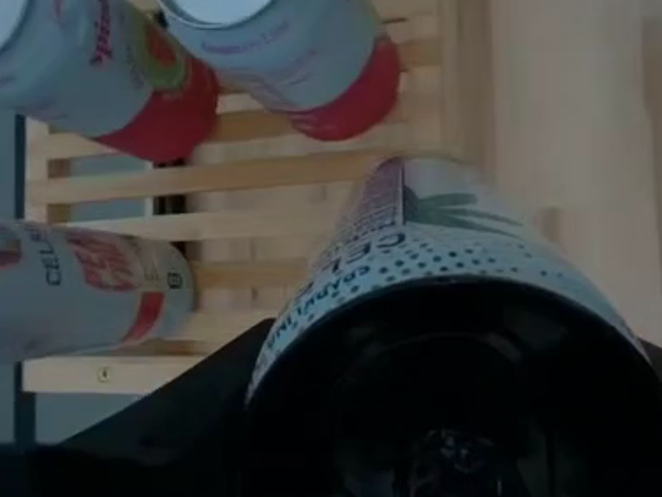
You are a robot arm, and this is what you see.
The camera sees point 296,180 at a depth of 30.3 centimetres.
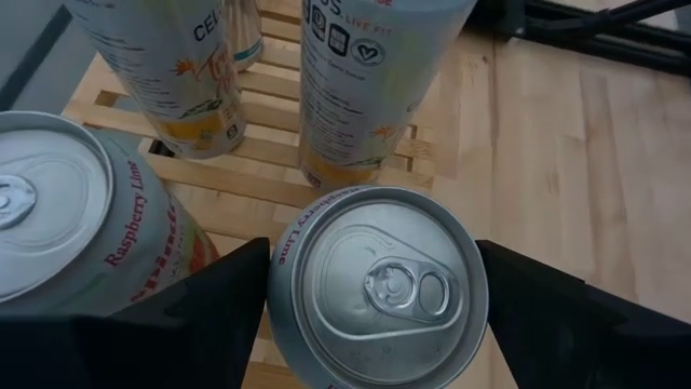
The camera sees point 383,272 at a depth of 9.2 centimetres.
